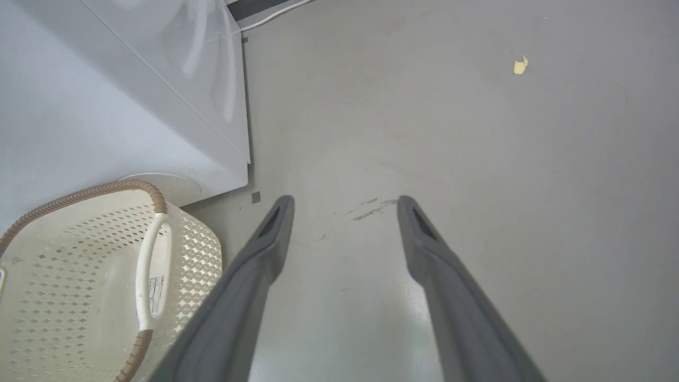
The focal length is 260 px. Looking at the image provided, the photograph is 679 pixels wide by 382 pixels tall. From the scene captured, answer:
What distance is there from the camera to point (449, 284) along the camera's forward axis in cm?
7.1

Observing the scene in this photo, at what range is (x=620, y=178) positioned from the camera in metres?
0.330

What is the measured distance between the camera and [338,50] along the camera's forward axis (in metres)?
0.549

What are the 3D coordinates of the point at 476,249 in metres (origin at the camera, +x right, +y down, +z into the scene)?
(0.182, 0.083, 0.338)

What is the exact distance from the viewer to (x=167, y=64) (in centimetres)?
30.2

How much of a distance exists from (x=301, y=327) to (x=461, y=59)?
20.37 inches

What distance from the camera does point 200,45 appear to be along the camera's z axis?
0.409m

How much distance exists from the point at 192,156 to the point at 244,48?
432mm

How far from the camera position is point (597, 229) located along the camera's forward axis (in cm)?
31.4

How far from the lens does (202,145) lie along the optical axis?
0.327 metres

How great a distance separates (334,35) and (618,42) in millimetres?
518

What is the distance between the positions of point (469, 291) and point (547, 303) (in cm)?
33.0

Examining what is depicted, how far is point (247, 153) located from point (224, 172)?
3.49 inches

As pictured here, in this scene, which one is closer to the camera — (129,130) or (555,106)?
(129,130)

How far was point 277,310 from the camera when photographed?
1.186 feet

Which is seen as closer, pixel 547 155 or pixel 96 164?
pixel 96 164

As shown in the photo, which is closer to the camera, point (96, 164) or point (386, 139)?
point (96, 164)

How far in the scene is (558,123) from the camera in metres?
0.382

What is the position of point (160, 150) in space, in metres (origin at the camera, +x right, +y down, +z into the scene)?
(-0.210, -0.043, 0.304)

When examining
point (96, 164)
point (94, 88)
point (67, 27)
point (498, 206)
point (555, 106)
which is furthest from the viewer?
point (555, 106)

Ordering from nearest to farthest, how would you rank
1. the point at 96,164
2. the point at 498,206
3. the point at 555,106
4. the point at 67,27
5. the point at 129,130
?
the point at 67,27 → the point at 129,130 → the point at 96,164 → the point at 498,206 → the point at 555,106

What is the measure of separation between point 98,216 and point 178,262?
185 mm

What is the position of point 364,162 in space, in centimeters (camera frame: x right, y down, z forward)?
(4.4, -4.1, 42.9)
